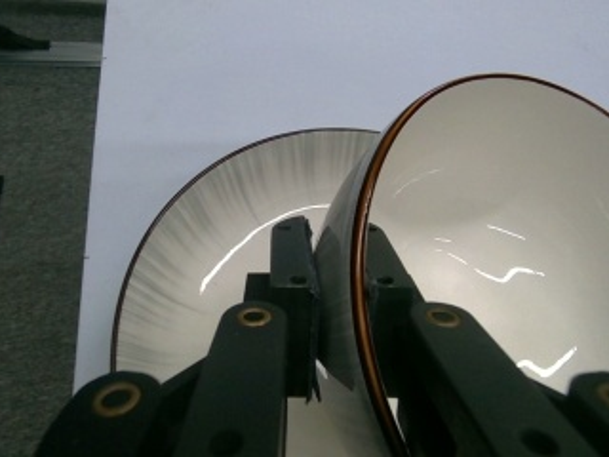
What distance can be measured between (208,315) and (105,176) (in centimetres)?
8.4

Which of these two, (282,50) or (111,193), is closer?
(111,193)

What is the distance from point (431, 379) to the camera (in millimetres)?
62

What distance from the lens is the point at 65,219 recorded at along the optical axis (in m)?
0.80

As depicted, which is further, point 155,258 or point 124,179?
point 124,179

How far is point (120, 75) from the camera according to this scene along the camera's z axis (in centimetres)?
21.8

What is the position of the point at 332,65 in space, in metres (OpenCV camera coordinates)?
(0.017, -0.101, 0.257)

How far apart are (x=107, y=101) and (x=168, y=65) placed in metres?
0.04

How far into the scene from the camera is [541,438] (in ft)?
0.16

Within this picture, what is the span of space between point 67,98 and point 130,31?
2.907 feet

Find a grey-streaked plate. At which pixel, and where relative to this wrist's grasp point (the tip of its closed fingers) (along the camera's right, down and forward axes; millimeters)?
(229, 218), offset (-34, -12, 54)

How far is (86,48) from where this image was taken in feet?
3.42

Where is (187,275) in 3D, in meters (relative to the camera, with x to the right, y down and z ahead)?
(-0.044, 0.017, 0.152)

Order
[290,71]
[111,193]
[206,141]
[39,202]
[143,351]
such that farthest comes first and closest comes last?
[39,202] > [290,71] > [206,141] > [111,193] > [143,351]

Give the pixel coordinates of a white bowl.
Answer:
(528,237)

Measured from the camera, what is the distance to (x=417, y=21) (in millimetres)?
304

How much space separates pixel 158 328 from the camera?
0.14 meters

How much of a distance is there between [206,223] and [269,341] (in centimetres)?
10.3

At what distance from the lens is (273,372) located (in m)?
0.06
